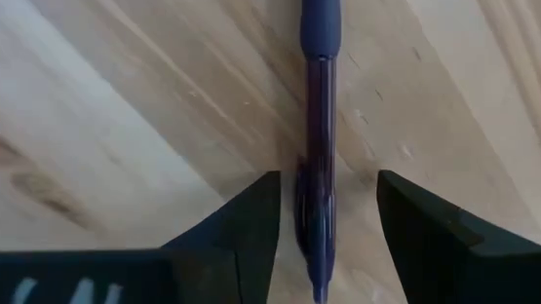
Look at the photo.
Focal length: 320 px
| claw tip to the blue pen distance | 10mm |
